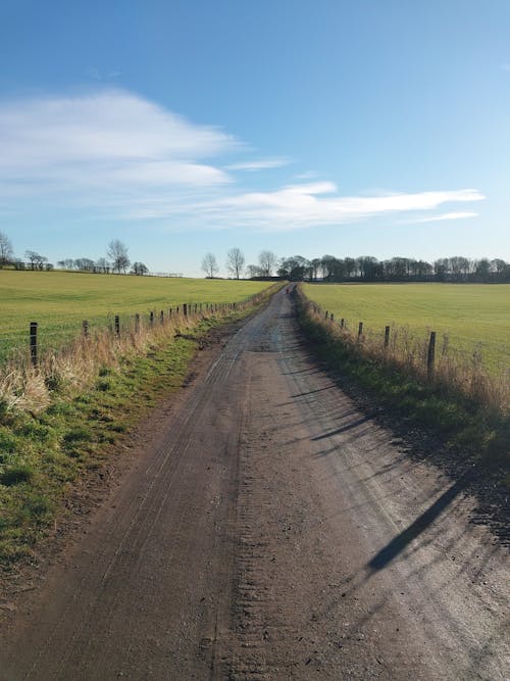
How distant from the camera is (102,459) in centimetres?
775

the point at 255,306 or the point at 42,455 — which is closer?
the point at 42,455

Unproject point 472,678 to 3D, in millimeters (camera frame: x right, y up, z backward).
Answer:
(1480, -2294, -3420)

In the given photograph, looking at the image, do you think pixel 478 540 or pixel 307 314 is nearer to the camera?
pixel 478 540

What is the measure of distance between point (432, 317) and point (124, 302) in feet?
110

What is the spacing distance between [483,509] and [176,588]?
3.95 meters

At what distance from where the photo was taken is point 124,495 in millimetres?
6426

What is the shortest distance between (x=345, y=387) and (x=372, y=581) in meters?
9.47

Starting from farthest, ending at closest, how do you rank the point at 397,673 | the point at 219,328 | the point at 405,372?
the point at 219,328, the point at 405,372, the point at 397,673

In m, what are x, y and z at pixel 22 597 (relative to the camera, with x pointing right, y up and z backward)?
(-1.97, -2.19, -4.28)

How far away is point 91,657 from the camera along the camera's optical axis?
360cm

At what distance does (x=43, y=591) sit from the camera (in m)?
4.38

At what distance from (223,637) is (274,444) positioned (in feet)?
16.1

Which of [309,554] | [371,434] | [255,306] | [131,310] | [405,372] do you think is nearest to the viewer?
[309,554]

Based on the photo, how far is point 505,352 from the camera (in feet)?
71.6

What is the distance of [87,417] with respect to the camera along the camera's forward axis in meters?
9.84

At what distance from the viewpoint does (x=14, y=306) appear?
149ft

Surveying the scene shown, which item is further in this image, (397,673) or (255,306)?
(255,306)

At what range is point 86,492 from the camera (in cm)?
652

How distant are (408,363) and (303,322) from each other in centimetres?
2123

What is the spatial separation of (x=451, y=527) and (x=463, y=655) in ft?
7.24

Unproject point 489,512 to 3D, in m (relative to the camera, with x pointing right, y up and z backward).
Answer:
(2.87, -2.10, -6.16)

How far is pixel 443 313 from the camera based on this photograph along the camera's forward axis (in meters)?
55.7
